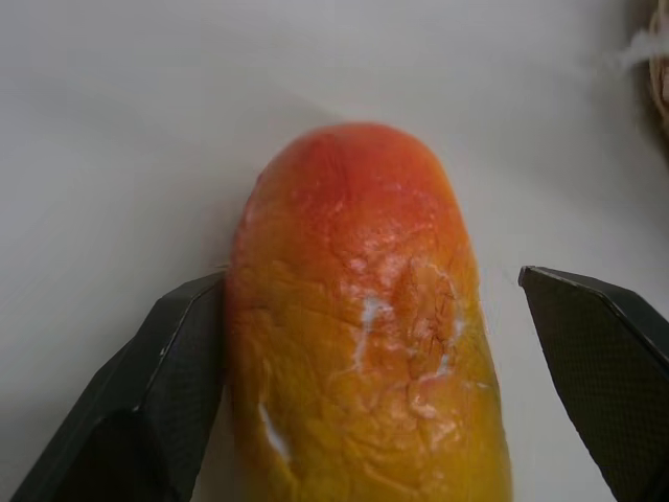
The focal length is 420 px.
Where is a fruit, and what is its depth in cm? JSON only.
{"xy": [355, 344], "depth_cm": 6.8}
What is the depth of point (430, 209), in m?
0.082
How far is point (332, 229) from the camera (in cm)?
7.3
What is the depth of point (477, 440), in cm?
7.0
